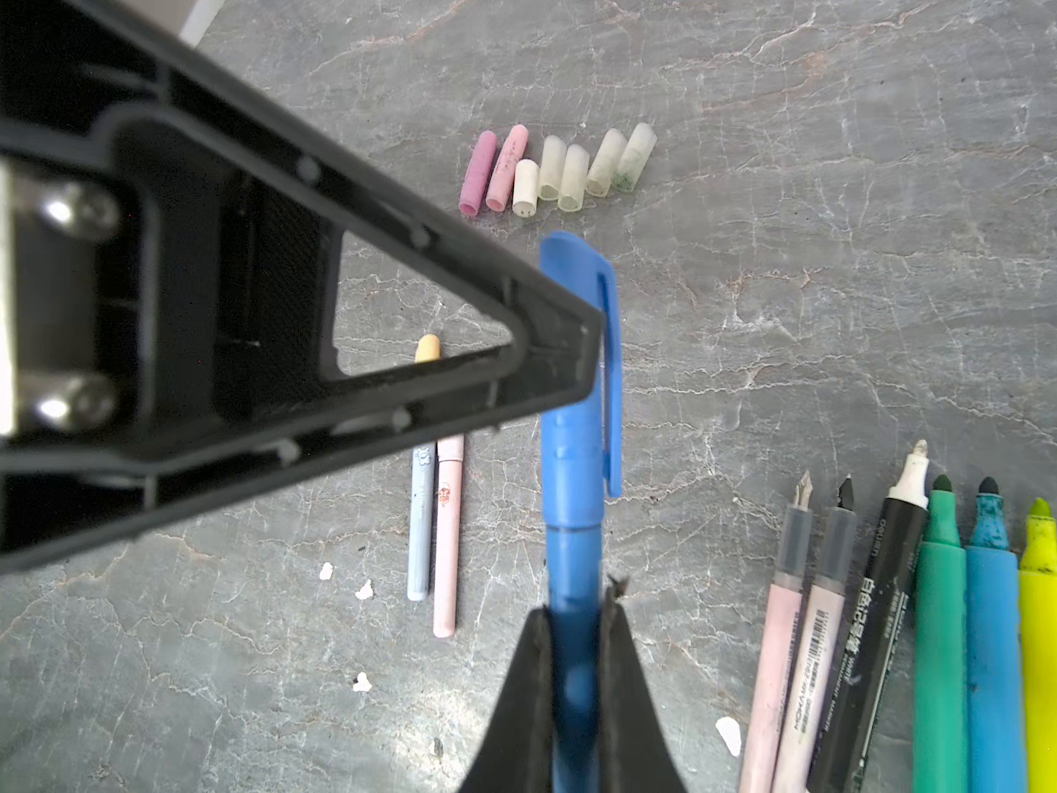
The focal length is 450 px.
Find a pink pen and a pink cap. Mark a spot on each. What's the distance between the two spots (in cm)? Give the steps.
Pink pen: pixel (792, 552), depth ≈ 18.7 cm
Pink cap: pixel (514, 144), depth ≈ 30.1 cm
Offset across the image ≈ 25.1 cm
Depth offset = 30.1 − 18.7 = 11.4 cm
Straight-line distance = √(offset across the image² + depth offset²) = √(25.1² + 11.4²) = 27.6 cm
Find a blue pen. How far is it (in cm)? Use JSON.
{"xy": [995, 667], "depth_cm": 15.4}
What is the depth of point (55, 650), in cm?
29.5
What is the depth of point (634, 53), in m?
0.309
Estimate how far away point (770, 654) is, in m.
0.178
